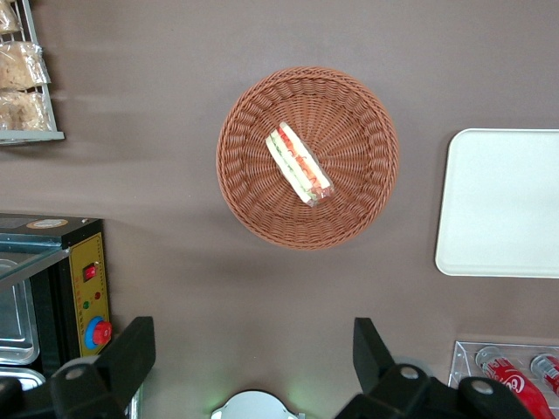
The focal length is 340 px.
Reading the photo left to right like a line of English text, do you come to the tray near (500, 226) after or before the photo's centre?

After.

If you stood behind the camera looking the way it points, which hand would be on the side of the tray near (500, 226): left or right?

Right.

